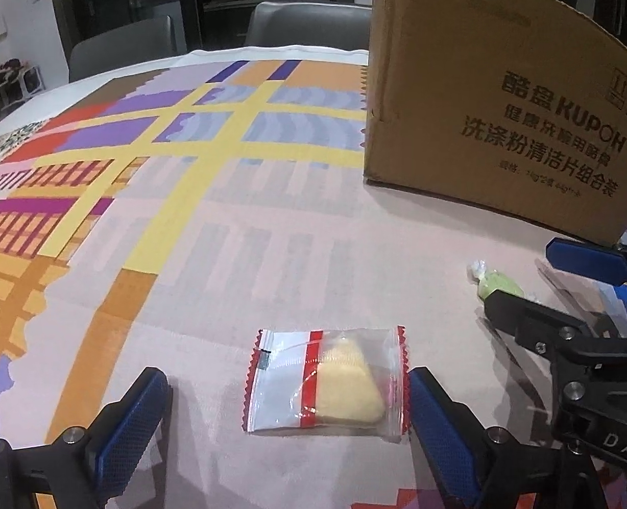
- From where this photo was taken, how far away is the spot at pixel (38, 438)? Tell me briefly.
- The distance between the lens and the spot at pixel (38, 438) is 0.080m.
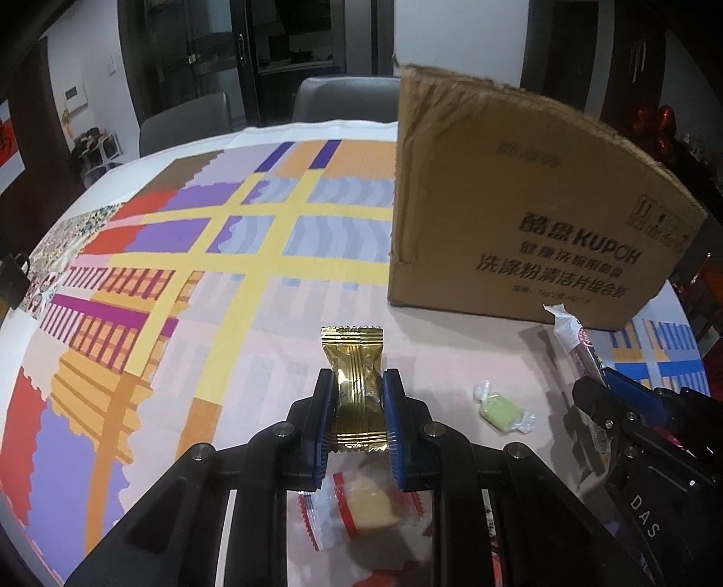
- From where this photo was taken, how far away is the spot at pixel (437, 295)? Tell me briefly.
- The distance between the lens and the spot at pixel (437, 295) is 0.183m.
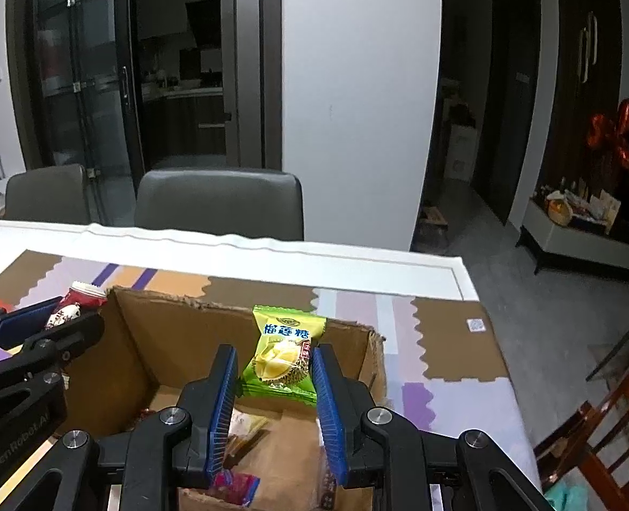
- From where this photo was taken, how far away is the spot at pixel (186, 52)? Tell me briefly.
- The distance between the lens and the spot at pixel (186, 52) is 2.972m.
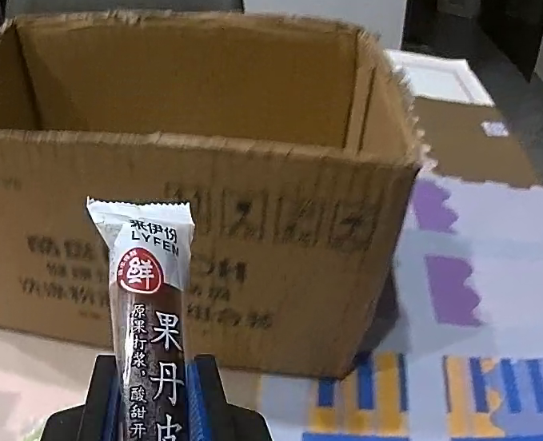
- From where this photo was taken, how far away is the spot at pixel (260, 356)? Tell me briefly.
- The distance between the lens and the spot at pixel (260, 356) is 0.256m.
